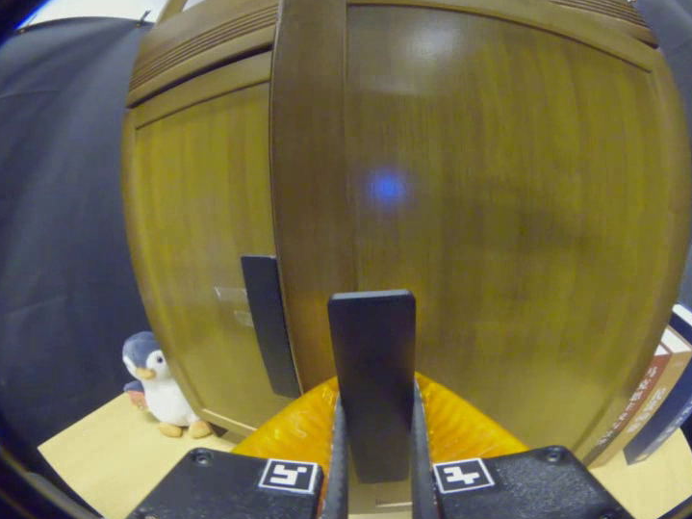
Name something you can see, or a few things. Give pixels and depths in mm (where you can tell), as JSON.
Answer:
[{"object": "desk", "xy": [97, 464]}, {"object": "toy penguin", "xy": [155, 384], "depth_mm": 418}]

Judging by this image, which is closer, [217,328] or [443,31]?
[443,31]

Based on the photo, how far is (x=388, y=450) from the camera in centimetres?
12.0

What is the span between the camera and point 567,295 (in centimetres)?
17.9

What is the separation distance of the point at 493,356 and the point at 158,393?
0.528 meters

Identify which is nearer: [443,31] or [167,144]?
[443,31]

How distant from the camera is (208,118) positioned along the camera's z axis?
0.229 meters

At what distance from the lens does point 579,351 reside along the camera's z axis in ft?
0.607

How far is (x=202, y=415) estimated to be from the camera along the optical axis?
400 mm

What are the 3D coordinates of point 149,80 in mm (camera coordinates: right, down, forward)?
(-250, -245, 260)

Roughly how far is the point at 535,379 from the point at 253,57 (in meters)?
0.388

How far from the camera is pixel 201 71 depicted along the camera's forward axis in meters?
0.230

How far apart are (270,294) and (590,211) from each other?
23.1cm

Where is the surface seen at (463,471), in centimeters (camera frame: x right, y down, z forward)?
(2.9, 6.4, 5.9)

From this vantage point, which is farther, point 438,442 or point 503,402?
point 503,402

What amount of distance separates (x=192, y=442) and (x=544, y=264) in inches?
24.97

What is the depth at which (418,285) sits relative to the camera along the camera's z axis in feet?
0.696

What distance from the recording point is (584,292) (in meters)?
0.174
